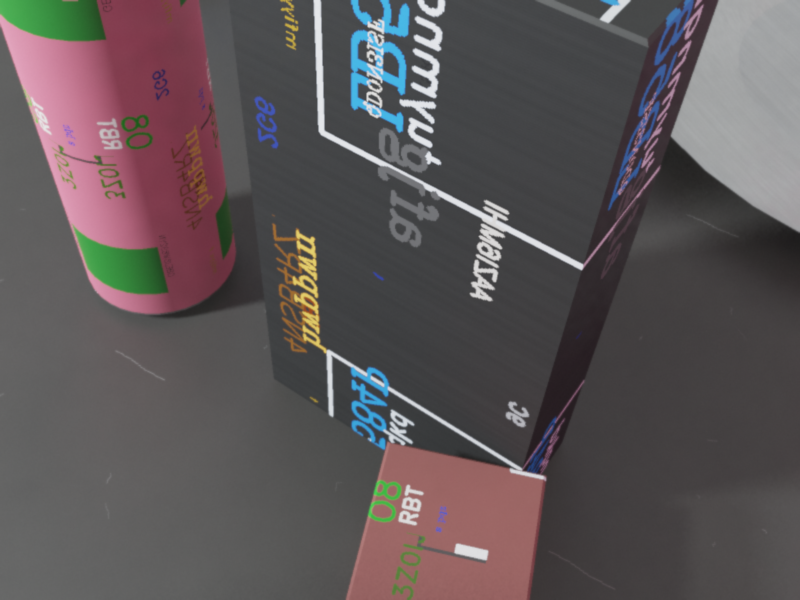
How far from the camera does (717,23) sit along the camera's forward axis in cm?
43.7

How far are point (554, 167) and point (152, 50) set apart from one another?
0.407ft

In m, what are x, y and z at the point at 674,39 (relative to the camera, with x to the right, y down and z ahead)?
(0.047, -0.044, 0.157)

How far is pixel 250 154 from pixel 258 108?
17 millimetres

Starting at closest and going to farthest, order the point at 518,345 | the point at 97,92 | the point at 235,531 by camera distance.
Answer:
the point at 518,345
the point at 97,92
the point at 235,531

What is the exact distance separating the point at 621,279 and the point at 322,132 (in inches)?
6.81

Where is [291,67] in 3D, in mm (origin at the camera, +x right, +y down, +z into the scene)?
(-23, -50, 199)

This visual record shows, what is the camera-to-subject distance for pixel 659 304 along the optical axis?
0.339 m

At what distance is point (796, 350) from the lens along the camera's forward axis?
0.328 m

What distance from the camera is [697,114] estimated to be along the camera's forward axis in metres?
0.387

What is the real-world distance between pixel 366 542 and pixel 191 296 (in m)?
0.123

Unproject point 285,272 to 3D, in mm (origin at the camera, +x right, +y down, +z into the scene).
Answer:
(-32, -8, 259)

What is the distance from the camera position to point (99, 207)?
281 mm

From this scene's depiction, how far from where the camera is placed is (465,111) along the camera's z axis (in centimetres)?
17.7

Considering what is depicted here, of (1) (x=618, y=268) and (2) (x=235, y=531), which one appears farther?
(2) (x=235, y=531)

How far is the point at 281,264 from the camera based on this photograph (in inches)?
10.14

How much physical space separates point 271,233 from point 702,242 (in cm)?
18.7

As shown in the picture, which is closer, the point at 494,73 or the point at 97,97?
the point at 494,73

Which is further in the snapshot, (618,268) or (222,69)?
(222,69)

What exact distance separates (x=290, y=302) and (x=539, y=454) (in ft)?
0.277

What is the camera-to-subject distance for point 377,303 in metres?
0.241

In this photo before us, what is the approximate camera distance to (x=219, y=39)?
427mm

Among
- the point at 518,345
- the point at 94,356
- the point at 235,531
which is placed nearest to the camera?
the point at 518,345
